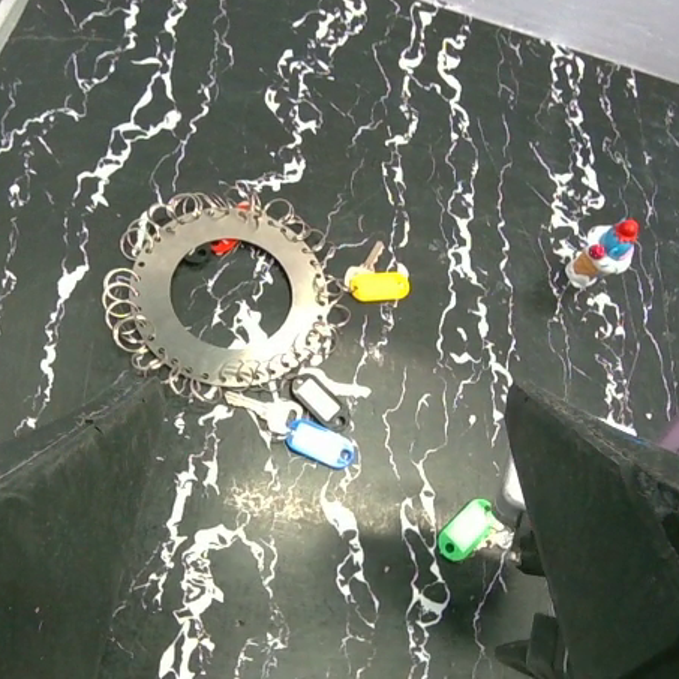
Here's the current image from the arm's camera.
Operator: Were the photo printed and hung upside down on a wall, which of the green key near (460, 537) or the yellow key near (373, 285) would be seen nearer the floor?
Robot: the yellow key
Operator: If the robot collected items in top-down order as shown in the photo, which of the green key near (460, 537) or the yellow key near (373, 285) would be collected earlier?
Robot: the yellow key
